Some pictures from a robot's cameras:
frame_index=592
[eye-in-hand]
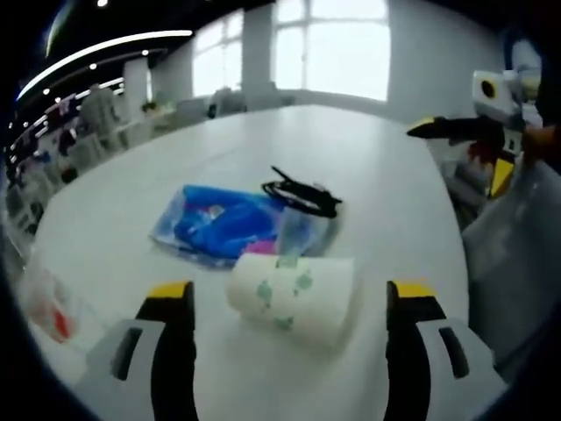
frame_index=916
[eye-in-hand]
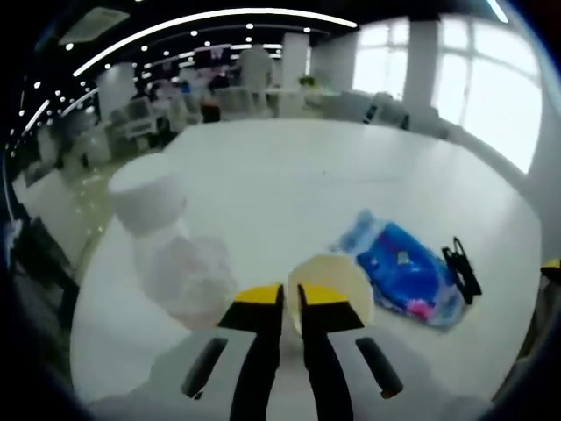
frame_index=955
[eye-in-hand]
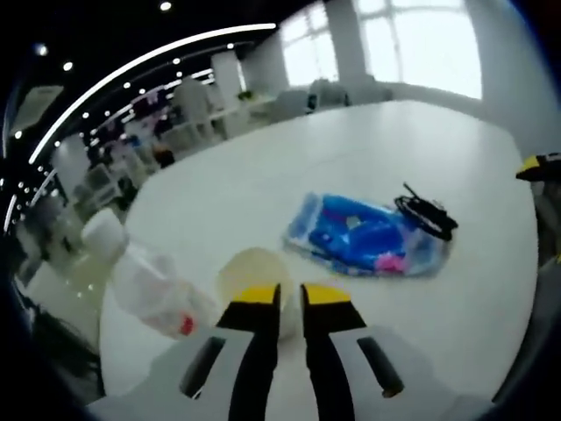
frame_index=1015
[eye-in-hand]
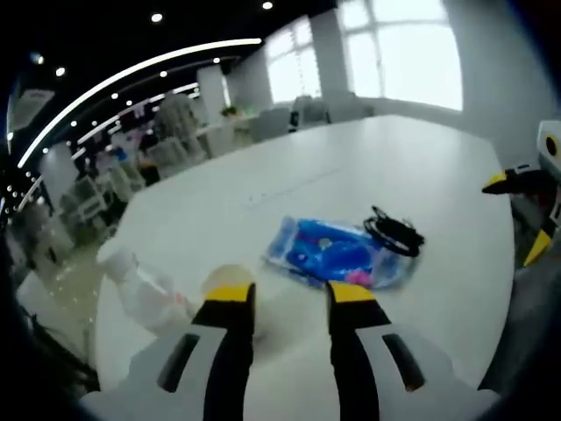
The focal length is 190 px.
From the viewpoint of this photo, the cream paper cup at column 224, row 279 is 6.9 inches away.
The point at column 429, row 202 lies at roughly 13.7 inches from the camera.
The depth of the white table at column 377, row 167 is 21.2 inches.
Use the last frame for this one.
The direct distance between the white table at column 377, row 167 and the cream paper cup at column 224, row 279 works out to 21.5 inches.
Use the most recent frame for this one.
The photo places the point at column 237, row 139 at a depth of 121.7 inches.
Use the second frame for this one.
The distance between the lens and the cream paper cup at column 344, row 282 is 4.8 inches.
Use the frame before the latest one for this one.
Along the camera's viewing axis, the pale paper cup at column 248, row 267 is 5.5 inches out.
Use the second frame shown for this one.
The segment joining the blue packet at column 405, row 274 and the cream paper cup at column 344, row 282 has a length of 4.9 inches.
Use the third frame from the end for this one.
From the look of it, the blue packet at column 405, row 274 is 7.2 inches from the camera.
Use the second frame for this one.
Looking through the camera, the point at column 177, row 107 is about 93.6 inches away.
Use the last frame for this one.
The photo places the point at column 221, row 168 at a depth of 29.0 inches.
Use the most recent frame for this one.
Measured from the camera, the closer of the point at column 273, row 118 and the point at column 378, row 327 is the point at column 378, row 327.
